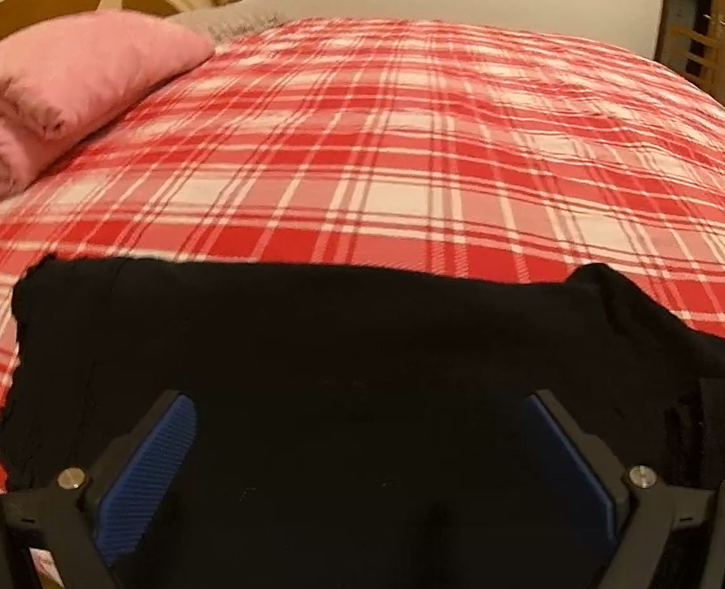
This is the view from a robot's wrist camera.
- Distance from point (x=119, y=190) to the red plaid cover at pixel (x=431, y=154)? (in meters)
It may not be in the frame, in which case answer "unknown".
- 0.292m
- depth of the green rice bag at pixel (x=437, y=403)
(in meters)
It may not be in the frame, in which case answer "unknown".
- unknown
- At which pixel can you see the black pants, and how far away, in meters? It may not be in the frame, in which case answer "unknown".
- (x=367, y=346), 0.151m
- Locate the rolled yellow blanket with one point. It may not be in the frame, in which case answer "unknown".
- unknown
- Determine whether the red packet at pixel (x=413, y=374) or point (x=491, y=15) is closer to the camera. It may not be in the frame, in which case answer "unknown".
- unknown
